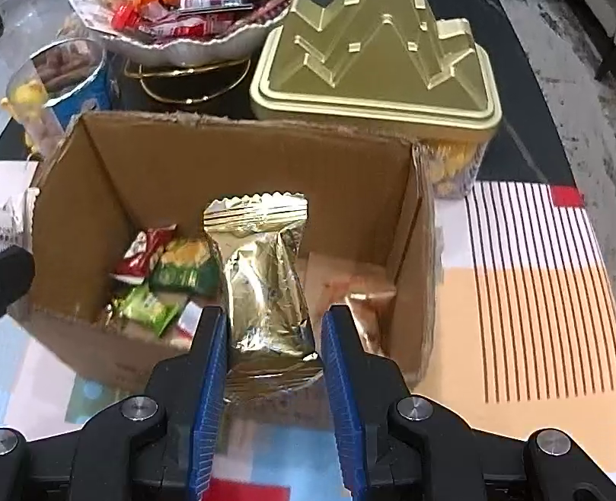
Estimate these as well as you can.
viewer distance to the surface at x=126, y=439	7.1 cm
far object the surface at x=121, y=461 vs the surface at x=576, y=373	The surface at x=576, y=373
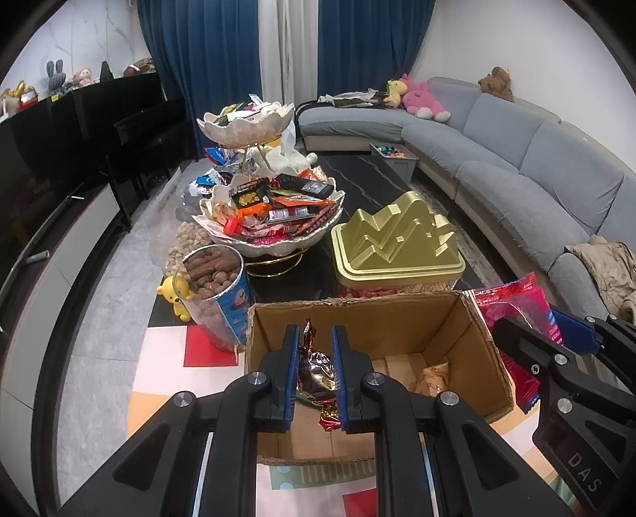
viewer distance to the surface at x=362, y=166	81.5 cm
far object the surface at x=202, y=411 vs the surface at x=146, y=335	The surface at x=146, y=335
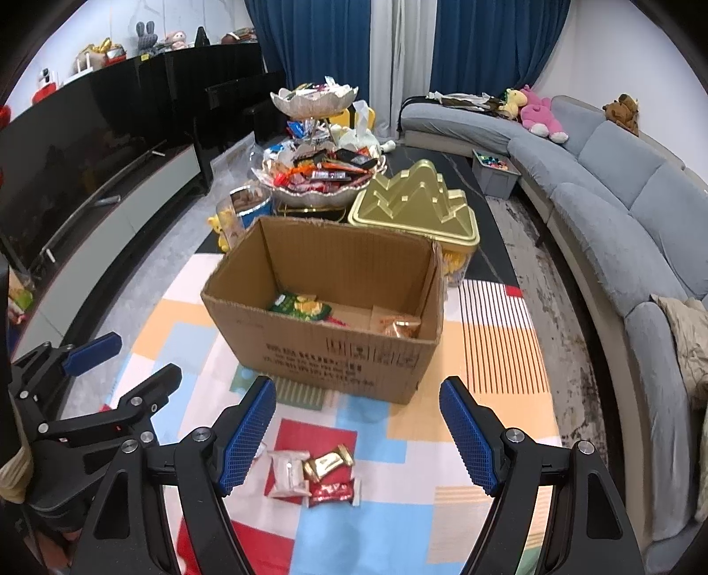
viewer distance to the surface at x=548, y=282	101.2 cm
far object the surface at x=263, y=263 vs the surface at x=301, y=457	The surface at x=263, y=263
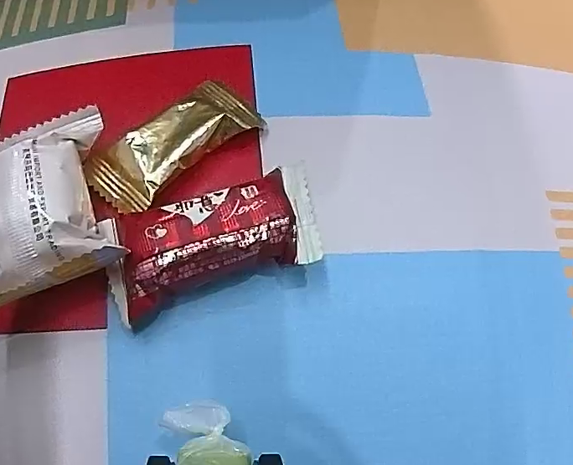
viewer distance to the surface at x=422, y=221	16.2 cm
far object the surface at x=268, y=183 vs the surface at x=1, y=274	The surface at x=268, y=183
